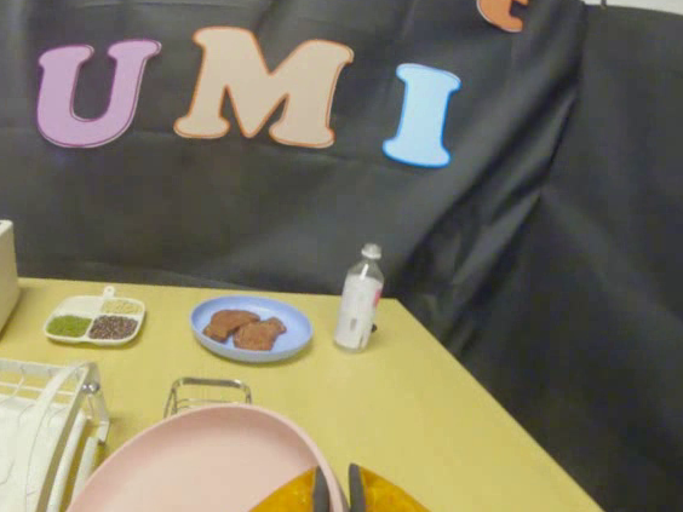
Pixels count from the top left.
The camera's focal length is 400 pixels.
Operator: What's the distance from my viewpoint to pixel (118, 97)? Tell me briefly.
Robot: 0.720 meters or so.
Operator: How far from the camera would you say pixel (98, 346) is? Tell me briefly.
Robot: The depth is 0.530 meters.
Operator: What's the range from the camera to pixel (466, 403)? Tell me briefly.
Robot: About 0.564 meters from the camera.
